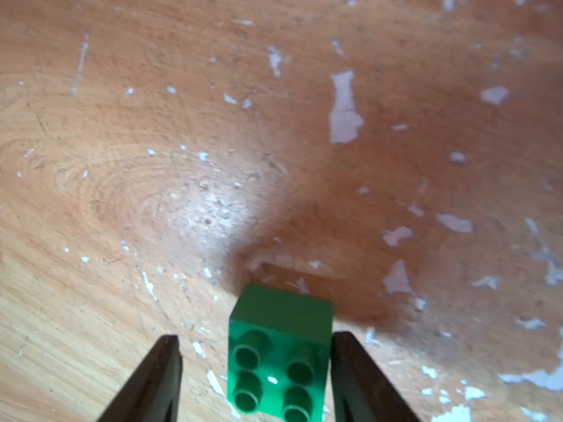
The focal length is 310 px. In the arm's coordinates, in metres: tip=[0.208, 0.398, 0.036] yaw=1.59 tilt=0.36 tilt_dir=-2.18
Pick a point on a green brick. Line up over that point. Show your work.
Green brick: at (278, 323)
Going straight down, the gripper lands at: (257, 350)
Offset right in the image ~ 0.006 m
Offset up in the image ~ 0.007 m
Image right, in the arm's axes = (cos(yaw), sin(yaw)) = (cos(1.59), sin(1.59)) = (-0.019, 1.000)
Image up, in the arm's axes = (-sin(yaw), cos(yaw)) = (-1.000, -0.019)
Move = offset right * image right + offset up * image up = 0.006 * (-0.019, 1.000) + 0.007 * (-1.000, -0.019) = (-0.007, 0.006) m
Goal = tip + move = (0.208, 0.398) + (-0.007, 0.006) = (0.201, 0.404) m
Length of the move = sqrt((-0.007)**2 + 0.006**2) = 0.009 m
Lined up to begin with (within 0.02 m)? 0.009 < 0.02, so yes
